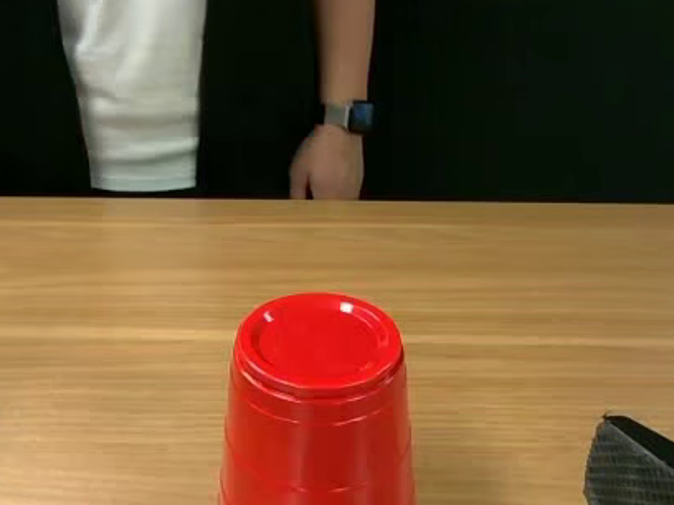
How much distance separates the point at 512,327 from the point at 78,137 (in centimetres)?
47.2

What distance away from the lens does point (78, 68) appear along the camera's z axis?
2.026 ft

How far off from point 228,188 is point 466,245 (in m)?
0.27

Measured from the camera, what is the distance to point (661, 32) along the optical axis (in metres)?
0.94

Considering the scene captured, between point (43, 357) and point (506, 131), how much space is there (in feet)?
2.46

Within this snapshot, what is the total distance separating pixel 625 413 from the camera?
380mm

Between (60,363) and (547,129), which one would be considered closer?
(60,363)

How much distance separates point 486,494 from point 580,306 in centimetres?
20.1

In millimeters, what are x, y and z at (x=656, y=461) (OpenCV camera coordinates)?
(39, 25, 83)

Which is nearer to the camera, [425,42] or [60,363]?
[60,363]

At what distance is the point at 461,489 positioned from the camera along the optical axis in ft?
1.07

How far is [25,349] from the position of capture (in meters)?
0.41

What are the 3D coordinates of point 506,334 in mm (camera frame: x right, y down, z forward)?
(113, 54, 446)

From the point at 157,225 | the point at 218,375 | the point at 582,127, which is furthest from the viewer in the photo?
the point at 582,127

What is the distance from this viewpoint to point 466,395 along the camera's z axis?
0.39 meters

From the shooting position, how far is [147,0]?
59.5 centimetres

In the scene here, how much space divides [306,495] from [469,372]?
0.22 meters

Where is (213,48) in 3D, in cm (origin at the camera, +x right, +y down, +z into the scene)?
(-12.2, -20.4, 62.1)

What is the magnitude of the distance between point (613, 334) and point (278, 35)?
405mm

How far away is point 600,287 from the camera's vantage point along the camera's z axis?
0.50 meters

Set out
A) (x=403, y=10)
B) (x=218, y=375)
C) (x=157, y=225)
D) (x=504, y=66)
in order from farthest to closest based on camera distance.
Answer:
(x=504, y=66) → (x=403, y=10) → (x=157, y=225) → (x=218, y=375)

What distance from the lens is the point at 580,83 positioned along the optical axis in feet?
3.11

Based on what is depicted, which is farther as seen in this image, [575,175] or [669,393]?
[575,175]
